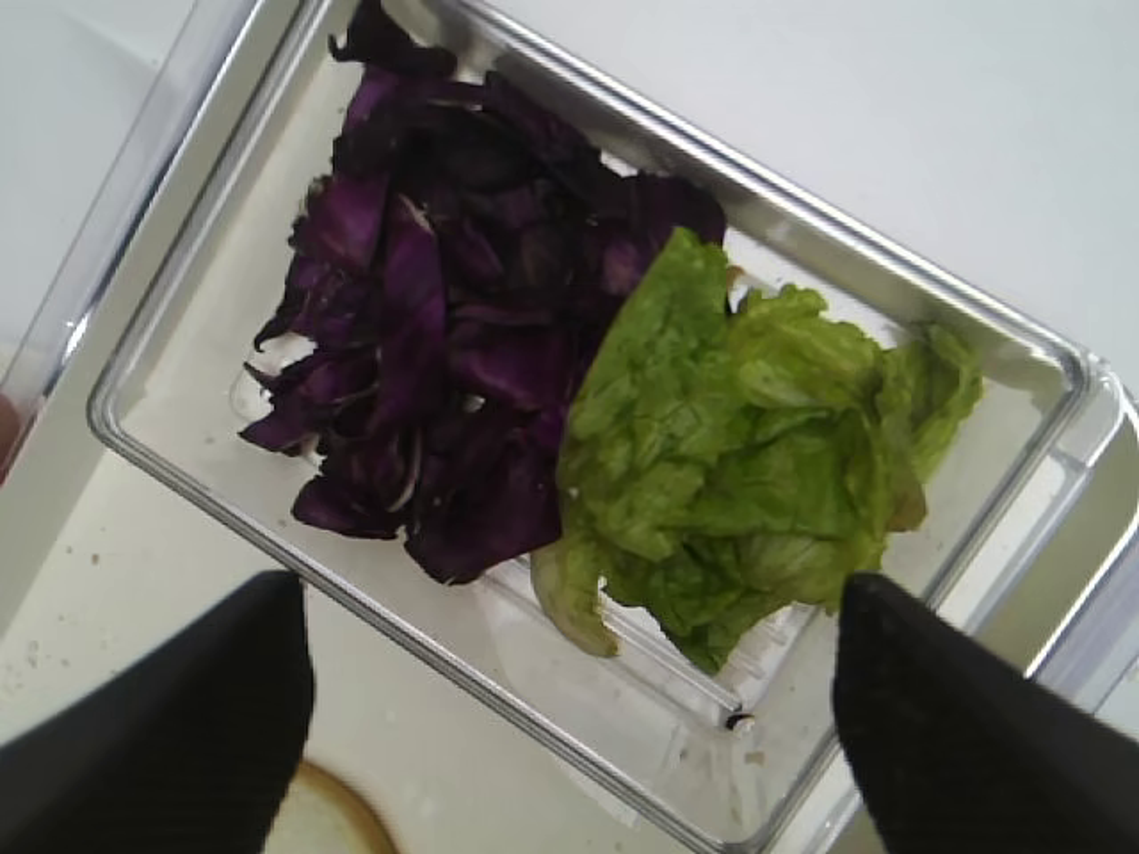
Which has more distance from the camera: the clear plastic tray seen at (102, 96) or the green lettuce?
The clear plastic tray.
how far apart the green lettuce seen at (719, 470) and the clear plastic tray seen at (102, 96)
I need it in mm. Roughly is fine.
212 mm.
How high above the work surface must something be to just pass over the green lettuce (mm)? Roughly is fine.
46 mm.
